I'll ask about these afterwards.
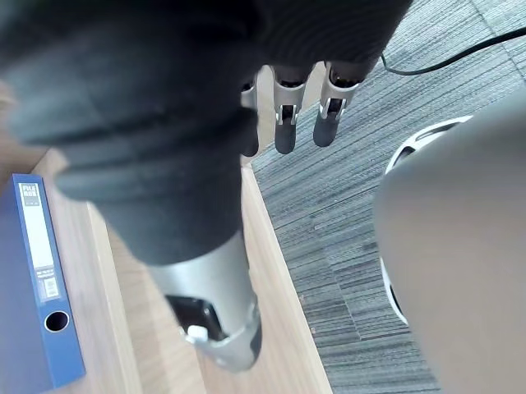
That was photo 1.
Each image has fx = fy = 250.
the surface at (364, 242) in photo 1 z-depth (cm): 59
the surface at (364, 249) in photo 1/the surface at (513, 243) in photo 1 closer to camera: surface at (513, 243) in photo 1
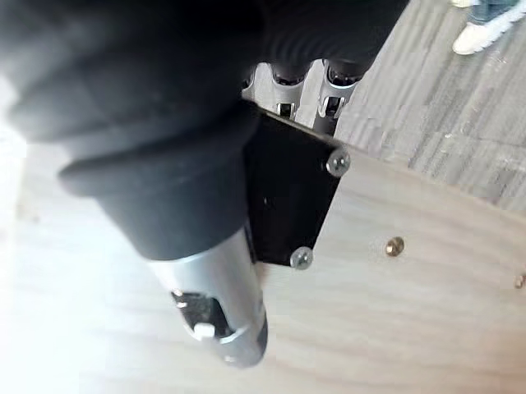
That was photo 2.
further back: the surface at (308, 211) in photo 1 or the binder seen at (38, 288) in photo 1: surface at (308, 211) in photo 1
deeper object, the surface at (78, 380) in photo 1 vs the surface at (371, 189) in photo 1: surface at (371, 189) in photo 1
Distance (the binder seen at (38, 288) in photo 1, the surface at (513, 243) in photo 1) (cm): 47
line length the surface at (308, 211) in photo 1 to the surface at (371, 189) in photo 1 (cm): 16
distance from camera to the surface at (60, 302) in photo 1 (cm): 35
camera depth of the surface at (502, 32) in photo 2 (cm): 70
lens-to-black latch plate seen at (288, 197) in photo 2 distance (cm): 9
